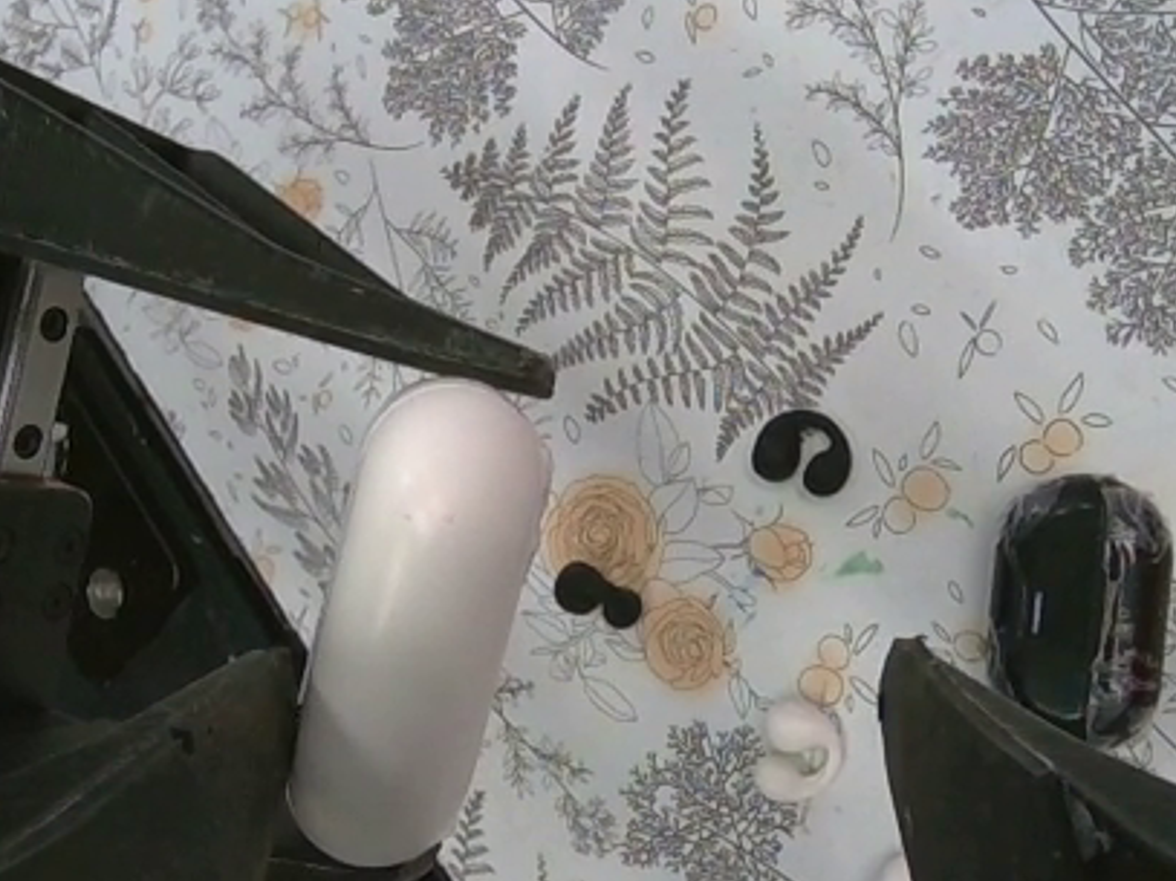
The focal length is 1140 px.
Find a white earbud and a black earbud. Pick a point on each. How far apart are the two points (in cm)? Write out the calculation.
White earbud: at (801, 764), depth ≈ 31.6 cm
Black earbud: at (781, 443), depth ≈ 31.2 cm
Offset in the image plane ≈ 8.9 cm
Depth offset = 31.6 − 31.2 = 0.4 cm
Straight-line distance = √(offset in the image plane² + depth offset²) = √(8.9² + 0.4²) = 8.9 cm
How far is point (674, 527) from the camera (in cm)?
33.8
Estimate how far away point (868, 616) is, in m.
0.31
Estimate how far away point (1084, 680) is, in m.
0.26
